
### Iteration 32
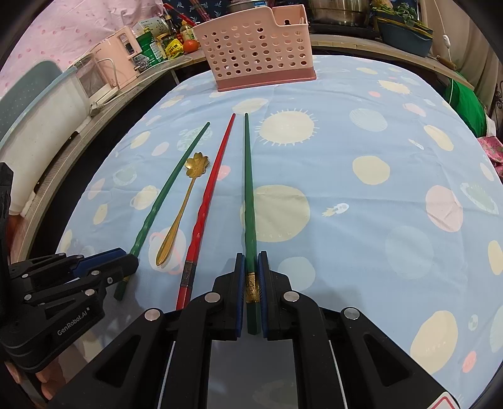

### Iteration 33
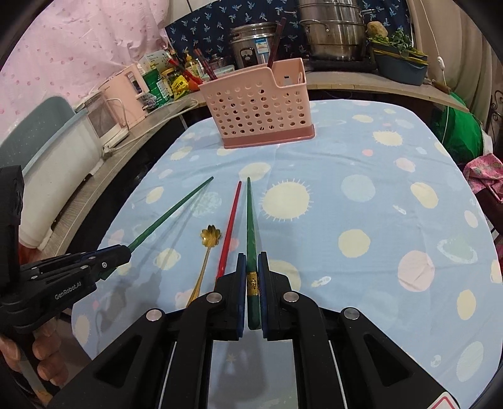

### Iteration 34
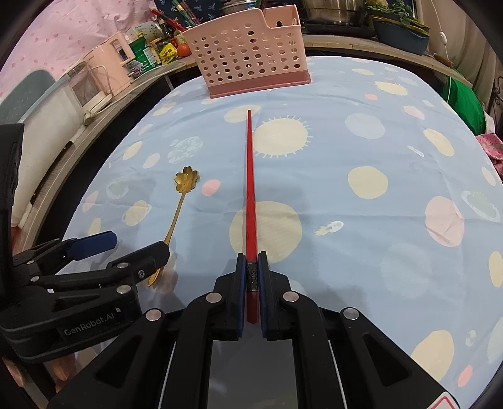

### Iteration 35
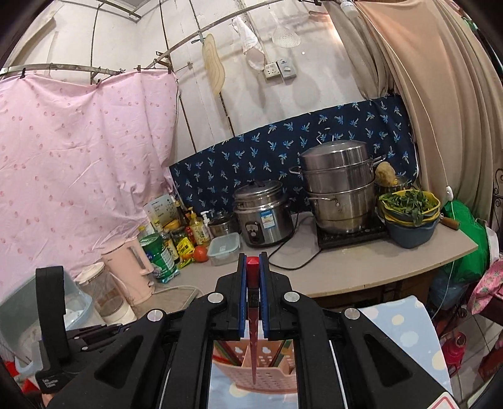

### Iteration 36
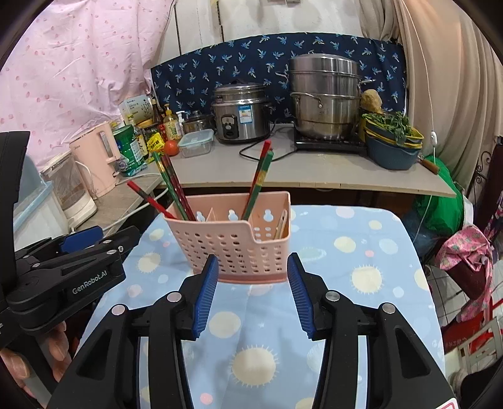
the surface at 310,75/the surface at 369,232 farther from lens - the surface at 310,75
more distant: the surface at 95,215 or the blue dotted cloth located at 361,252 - the surface at 95,215
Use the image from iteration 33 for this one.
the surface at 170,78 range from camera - 80.3 centimeters
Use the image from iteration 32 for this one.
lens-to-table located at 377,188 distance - 13.3 centimeters
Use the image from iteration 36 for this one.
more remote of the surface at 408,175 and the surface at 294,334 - the surface at 408,175
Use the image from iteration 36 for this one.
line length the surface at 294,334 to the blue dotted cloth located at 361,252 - 21.2 centimeters
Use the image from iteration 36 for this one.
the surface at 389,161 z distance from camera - 52.1 centimeters
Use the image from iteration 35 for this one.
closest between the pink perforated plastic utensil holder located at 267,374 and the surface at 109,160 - the pink perforated plastic utensil holder located at 267,374
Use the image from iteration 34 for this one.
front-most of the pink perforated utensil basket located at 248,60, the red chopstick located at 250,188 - the red chopstick
